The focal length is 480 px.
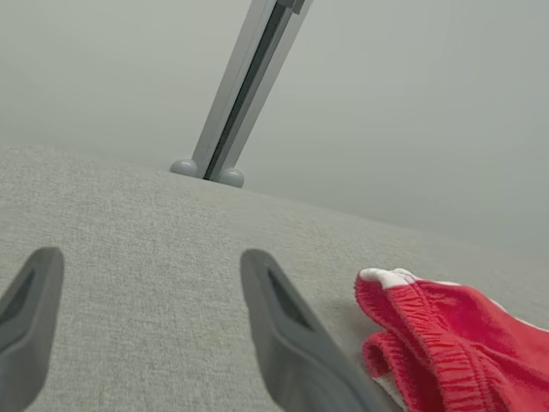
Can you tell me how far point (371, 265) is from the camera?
0.368 meters

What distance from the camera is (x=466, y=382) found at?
22.0cm

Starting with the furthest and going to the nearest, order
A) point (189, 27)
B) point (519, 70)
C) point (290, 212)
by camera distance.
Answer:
1. point (519, 70)
2. point (189, 27)
3. point (290, 212)

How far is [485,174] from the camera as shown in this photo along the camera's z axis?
34.31 inches

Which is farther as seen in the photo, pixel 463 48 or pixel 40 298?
pixel 463 48

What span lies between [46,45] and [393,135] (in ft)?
1.691

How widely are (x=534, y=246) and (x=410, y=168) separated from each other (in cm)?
35.4

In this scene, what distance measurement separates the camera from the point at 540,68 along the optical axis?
782 mm

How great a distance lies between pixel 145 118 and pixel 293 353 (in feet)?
1.994

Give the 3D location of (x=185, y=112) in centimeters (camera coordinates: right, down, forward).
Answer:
(-12.3, -13.1, 65.4)

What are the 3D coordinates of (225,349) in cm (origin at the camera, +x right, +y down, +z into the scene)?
(-2.3, 7.1, 23.1)

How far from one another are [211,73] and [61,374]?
0.520 m

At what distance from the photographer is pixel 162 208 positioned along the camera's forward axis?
32.2 centimetres

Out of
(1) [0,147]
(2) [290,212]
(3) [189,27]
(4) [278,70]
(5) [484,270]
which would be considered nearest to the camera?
(1) [0,147]

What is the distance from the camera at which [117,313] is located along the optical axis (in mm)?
219

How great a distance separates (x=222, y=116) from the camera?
26.78 inches

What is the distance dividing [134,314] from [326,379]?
17.0 cm

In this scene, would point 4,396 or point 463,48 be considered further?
point 463,48

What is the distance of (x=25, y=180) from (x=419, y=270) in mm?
297

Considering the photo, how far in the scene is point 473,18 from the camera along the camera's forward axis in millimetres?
708

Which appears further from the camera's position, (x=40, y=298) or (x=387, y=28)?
(x=387, y=28)

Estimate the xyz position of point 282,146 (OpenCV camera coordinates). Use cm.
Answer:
(0.9, -9.0, 74.1)

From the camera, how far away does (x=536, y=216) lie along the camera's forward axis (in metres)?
0.962
